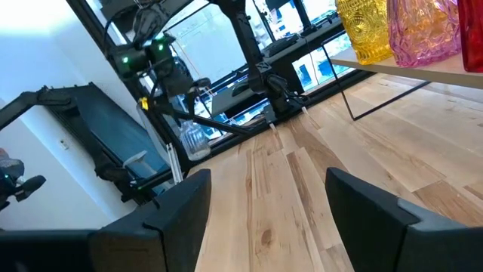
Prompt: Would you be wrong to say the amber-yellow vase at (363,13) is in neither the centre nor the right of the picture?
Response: yes

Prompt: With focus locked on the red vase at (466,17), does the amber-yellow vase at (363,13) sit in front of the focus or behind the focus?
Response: behind the focus

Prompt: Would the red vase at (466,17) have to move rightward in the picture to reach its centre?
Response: no

